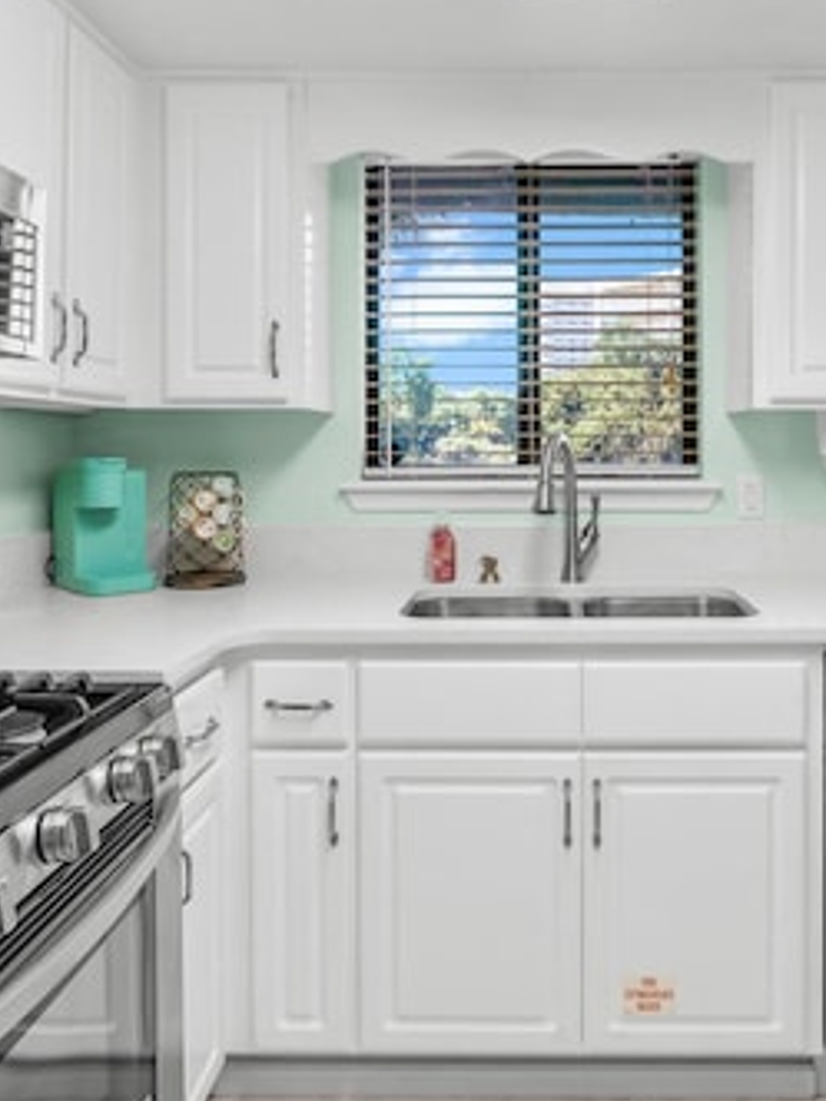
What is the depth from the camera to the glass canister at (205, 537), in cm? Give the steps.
Edges: (205, 469), (205, 588)
Physical size across the view ≈ 28.7 cm
Apparent size = 588 - 469 = 119 px
Focal length ≈ 1170 px
Depth = focal length × physical size / apparent size = 1170 × 28.7 / 119 = 282.2 cm
